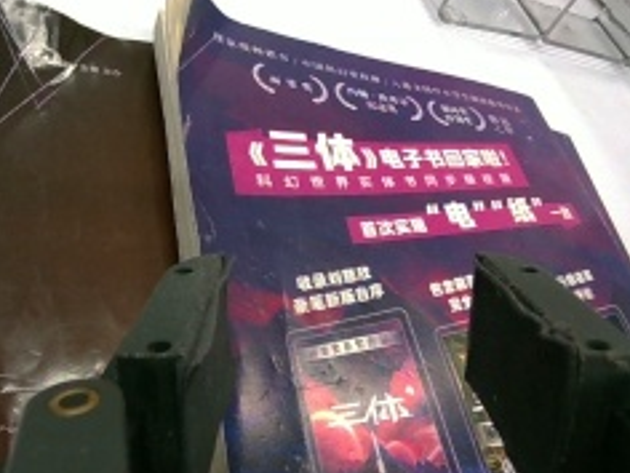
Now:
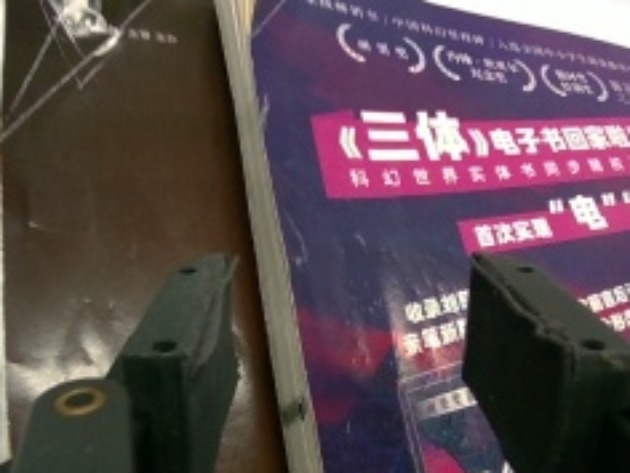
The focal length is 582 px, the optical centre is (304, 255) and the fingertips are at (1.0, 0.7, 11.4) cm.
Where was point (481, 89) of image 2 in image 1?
[374, 117]
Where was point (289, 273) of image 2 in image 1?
[200, 247]
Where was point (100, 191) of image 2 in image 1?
[51, 187]
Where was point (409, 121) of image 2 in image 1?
[310, 140]
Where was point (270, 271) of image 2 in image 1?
[187, 248]
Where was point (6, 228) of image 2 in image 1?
out of view
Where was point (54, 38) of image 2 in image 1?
[17, 69]
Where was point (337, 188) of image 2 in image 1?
[244, 187]
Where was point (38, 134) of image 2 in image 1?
[1, 143]
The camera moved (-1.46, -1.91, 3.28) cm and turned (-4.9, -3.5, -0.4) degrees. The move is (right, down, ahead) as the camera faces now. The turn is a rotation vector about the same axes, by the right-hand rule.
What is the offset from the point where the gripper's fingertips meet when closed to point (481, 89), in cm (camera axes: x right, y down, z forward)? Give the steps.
In image 1: (374, 117)
Lens distortion: small
Corrected for the turn = (374, 117) rotated by (4.9, 3.5, 0.4) degrees = (414, 62)
Shift in x = 414 - 481 = -67 px
Pixels from centre = 414 - 304 = 110 px
Depth = (focal length * move right - pixels from centre * move ahead) / shift = (582 * (-1.46) - 110 * 3.28) / (-67) = (-849.72 - 360.8) / (-67) = -1210.52 / (-67) = 18.1 cm
Right of the camera = (x - centre x) * depth / focal length = (481 - 304) * 18.1 / 582 = 5.5 cm
Down from the camera = (y - centre y) * depth / focal length = (89 - 255) * 18.1 / 582 = -5.2 cm
Offset = (right, down, depth) - fingertips = (5.5, -5.2, 18.1) - (1.0, 0.7, 11.4) = (4.5, -5.9, 6.7) cm
If I closed now, would that point be between the fingertips? no
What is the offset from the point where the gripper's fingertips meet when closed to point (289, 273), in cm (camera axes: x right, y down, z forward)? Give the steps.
In image 1: (200, 247)
Lens distortion: small
Corrected for the turn = (200, 247) rotated by (4.9, 3.5, 0.4) degrees = (236, 197)
Shift in y = 197 - 273 = -76 px
Pixels from centre = 197 - 255 = -58 px
Depth = (focal length * move down - pixels from centre * move ahead) / shift = (582 * (-1.91) - (-58) * 3.28) / (-76) = (-1111.62 - (-190.24)) / (-76) = -921.38 / (-76) = 12.1 cm
Right of the camera = (x - centre x) * depth / focal length = (289 - 304) * 12.1 / 582 = -0.3 cm
Down from the camera = (y - centre y) * depth / focal length = (273 - 255) * 12.1 / 582 = 0.4 cm
Offset = (right, down, depth) - fingertips = (-0.3, 0.4, 12.1) - (1.0, 0.7, 11.4) = (-1.3, -0.3, 0.7) cm
If I closed now, would that point be between the fingertips? maybe
